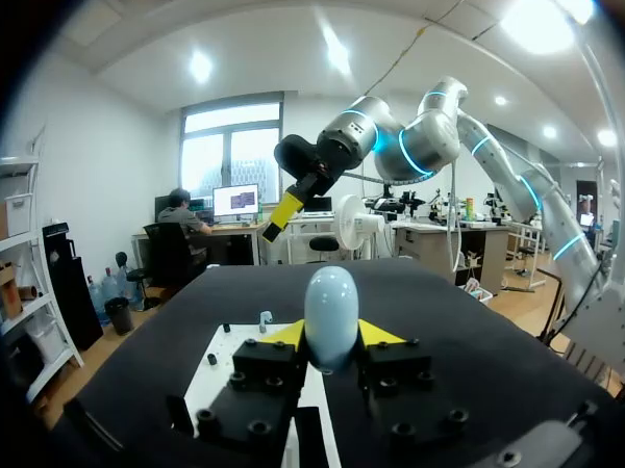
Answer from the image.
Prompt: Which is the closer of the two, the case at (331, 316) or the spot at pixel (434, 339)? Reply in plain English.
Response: The case at (331, 316), by the look of it.

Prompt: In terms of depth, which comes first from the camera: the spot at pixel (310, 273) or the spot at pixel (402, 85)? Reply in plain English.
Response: The spot at pixel (310, 273) is in front.

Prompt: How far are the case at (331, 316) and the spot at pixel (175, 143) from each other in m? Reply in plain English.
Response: About 3.60 m apart.

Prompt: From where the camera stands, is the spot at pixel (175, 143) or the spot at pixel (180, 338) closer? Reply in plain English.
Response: The spot at pixel (180, 338) is nearer.

